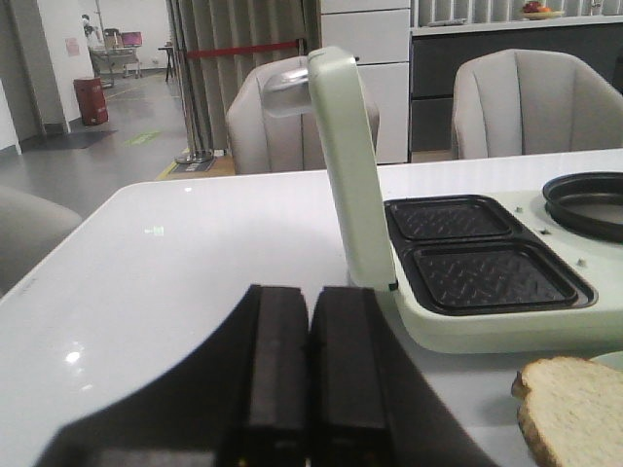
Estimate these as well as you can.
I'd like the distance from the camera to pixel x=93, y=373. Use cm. That's 41.3 cm.
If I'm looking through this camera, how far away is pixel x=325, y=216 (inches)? Approximately 27.8 in.
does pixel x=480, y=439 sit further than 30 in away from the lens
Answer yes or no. No
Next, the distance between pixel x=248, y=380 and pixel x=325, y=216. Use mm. Somewhere around 627 mm.
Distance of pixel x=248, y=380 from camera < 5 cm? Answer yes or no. No
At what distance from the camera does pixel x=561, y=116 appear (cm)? I'd say 136.7 cm.
